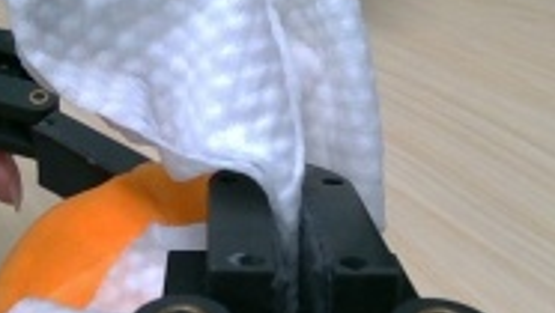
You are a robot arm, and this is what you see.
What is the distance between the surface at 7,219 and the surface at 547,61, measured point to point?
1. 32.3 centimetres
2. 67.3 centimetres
1.
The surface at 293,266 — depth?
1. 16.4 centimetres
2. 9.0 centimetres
2.
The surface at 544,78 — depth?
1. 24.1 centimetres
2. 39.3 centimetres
2.
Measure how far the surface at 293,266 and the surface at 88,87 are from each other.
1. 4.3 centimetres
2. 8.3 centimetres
1.
